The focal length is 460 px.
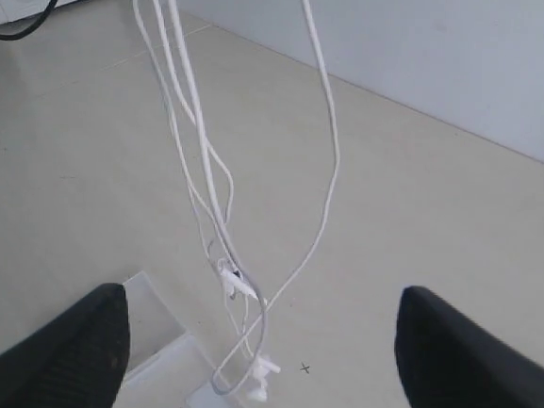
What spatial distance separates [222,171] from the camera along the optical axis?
0.601 meters

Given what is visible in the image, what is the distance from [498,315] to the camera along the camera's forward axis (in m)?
0.423

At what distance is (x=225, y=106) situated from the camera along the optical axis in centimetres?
71.9

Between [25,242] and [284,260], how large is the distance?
30.4cm

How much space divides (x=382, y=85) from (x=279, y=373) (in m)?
0.459

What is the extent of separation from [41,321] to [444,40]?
1.807ft

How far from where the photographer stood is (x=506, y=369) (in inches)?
3.20

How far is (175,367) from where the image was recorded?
0.412 metres

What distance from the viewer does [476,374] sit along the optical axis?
8.3 centimetres

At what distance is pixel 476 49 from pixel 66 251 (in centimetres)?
52.4

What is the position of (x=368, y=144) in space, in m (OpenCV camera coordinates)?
(0.128, -0.079, 0.619)

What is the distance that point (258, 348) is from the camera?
1.353 feet

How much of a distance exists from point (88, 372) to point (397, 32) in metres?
0.621

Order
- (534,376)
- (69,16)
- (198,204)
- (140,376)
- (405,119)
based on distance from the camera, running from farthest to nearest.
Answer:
(69,16), (405,119), (198,204), (140,376), (534,376)

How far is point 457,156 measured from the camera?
0.583m

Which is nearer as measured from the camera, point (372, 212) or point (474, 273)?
point (474, 273)

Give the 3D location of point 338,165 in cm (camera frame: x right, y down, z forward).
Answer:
(8.5, -4.9, 59.2)

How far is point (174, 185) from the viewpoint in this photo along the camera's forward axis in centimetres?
59.3

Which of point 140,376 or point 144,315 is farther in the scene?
point 144,315

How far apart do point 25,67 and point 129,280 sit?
0.624 meters

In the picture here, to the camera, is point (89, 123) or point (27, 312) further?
point (89, 123)

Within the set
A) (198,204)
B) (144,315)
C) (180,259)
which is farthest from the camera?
(198,204)

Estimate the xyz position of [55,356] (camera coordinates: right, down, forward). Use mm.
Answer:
(-38, 27, 82)
